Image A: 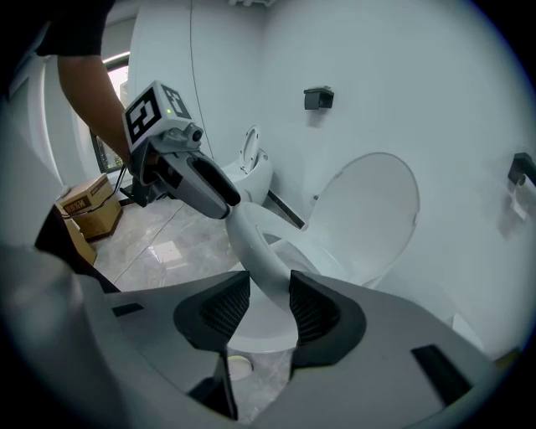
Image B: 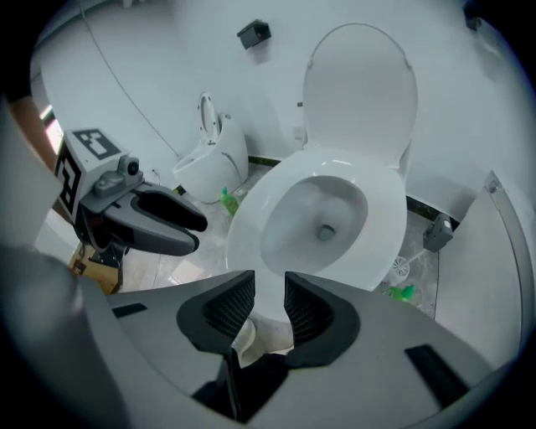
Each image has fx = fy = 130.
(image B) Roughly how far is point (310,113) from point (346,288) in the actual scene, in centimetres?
About 48.7 cm
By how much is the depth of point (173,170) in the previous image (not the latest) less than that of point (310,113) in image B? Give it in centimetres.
23.9 cm
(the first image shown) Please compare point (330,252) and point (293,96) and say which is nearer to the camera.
Point (330,252)
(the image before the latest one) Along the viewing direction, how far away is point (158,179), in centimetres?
About 13.2 cm
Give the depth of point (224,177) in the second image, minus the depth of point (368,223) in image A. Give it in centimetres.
57.3 cm
